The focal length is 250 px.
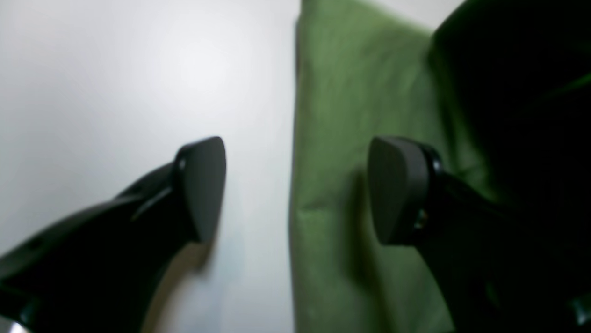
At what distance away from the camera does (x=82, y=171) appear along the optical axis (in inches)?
4.16

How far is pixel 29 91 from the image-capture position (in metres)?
0.103

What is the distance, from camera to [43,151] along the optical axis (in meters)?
0.102

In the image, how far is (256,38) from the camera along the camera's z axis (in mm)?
138

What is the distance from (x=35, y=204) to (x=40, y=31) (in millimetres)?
72

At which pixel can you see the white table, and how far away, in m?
[136,68], 0.116 m

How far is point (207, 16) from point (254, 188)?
91mm

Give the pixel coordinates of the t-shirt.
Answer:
(360, 114)

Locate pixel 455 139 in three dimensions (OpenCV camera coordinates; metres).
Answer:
(0.096, -0.016, 0.150)

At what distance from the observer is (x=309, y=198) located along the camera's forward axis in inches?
4.77

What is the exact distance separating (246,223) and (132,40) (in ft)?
0.325

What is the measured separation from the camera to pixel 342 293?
0.115 meters

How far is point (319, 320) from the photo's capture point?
0.118 meters

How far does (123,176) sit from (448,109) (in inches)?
6.93

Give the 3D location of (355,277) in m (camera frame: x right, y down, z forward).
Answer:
(0.028, 0.051, 0.117)

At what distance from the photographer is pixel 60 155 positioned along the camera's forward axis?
0.104 metres
